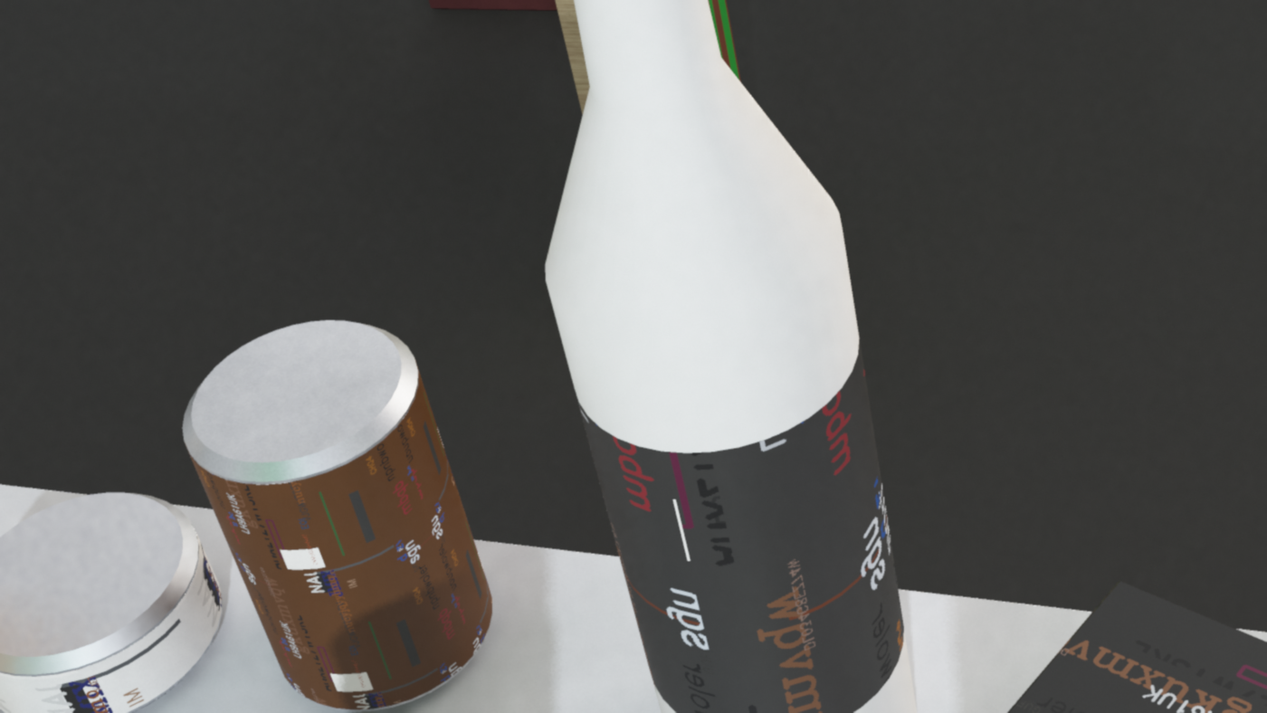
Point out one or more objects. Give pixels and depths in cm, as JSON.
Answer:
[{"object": "can", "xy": [341, 513], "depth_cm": 63.5}]

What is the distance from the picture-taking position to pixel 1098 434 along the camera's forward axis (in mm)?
1883

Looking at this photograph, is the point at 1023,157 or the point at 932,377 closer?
the point at 932,377

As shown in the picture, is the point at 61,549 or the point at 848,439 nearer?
the point at 848,439

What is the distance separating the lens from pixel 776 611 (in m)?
0.568

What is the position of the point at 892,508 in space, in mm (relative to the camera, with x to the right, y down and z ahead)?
(226, 133, 1859)

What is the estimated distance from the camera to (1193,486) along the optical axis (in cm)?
181.3

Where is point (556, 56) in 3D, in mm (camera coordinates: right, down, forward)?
(-93, -360, 2562)

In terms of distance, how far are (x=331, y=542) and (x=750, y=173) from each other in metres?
0.205

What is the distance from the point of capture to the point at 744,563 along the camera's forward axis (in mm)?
557

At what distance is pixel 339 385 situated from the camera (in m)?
0.648

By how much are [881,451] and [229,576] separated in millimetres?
1218

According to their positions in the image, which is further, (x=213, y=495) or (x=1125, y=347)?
(x=1125, y=347)

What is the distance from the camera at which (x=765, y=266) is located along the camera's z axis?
50.9 cm

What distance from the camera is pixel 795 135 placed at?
2336 millimetres

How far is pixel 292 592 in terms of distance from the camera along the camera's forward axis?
656mm

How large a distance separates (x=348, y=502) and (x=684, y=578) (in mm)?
121

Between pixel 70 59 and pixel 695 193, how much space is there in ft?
7.981
